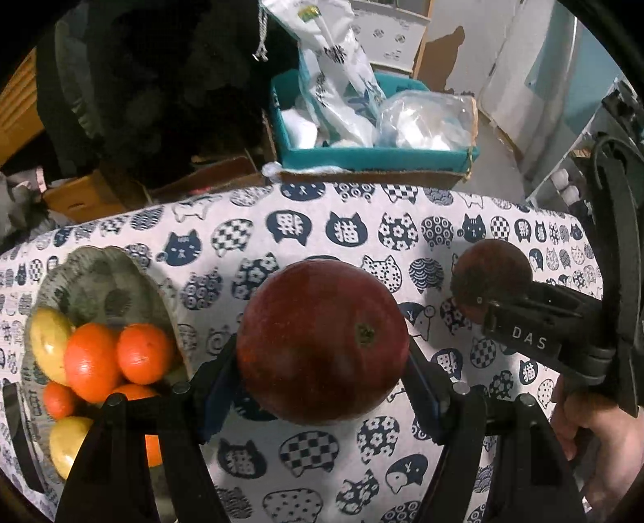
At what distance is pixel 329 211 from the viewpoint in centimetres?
21.8

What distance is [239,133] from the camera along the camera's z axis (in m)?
0.526

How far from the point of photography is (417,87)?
452mm

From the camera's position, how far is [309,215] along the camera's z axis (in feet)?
0.700

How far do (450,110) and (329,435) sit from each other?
0.463 meters

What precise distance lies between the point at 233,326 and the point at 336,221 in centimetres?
12.2

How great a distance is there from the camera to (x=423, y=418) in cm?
6.8

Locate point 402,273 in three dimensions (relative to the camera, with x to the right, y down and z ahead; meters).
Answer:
(0.072, 0.010, 0.216)

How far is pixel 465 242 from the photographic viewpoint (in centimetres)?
24.0

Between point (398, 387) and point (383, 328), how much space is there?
4.86 inches

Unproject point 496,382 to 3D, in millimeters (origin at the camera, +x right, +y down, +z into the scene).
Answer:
(177, 120, 184)

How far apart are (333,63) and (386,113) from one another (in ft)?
0.396

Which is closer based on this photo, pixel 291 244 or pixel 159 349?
pixel 159 349

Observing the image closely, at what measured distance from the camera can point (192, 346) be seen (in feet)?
0.542

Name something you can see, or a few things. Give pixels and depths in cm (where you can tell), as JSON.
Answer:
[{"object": "brighter apple", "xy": [321, 342], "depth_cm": 7.0}, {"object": "bowl", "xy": [97, 274]}]

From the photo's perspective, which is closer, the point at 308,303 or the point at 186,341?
the point at 308,303

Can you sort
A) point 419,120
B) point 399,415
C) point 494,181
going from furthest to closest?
point 494,181 > point 419,120 > point 399,415

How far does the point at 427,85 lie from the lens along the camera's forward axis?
1.175 m
